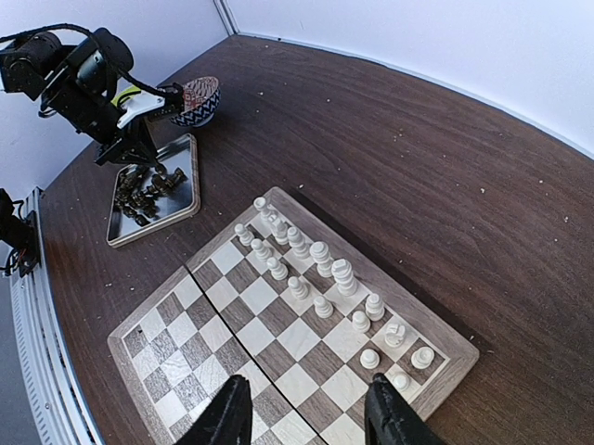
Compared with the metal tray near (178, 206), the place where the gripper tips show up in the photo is lower.
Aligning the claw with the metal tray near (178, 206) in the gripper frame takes 18 cm to the left and 7 cm down.
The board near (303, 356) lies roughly 18 cm from the fingertips.
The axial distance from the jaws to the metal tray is 34 cm.
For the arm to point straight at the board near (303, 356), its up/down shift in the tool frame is 13 cm down.
